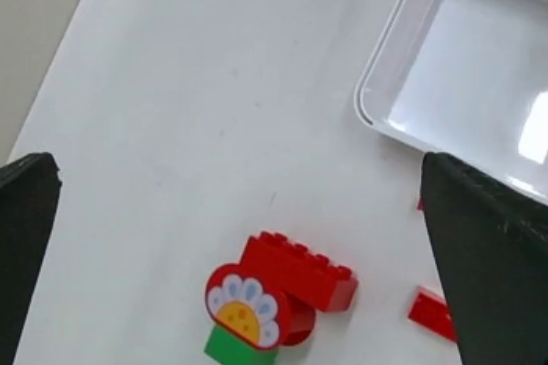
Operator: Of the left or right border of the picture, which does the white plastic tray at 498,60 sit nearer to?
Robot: right
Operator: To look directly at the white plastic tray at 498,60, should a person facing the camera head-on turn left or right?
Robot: left
